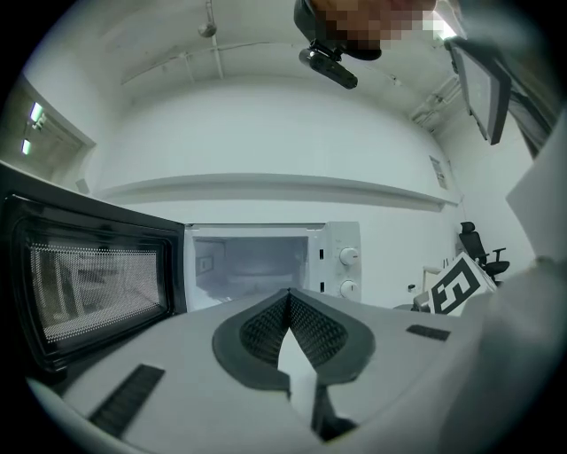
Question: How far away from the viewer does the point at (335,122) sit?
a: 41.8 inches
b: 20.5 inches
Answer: a

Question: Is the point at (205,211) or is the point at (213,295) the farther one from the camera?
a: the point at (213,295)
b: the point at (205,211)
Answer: b

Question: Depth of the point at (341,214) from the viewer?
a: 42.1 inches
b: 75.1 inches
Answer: a

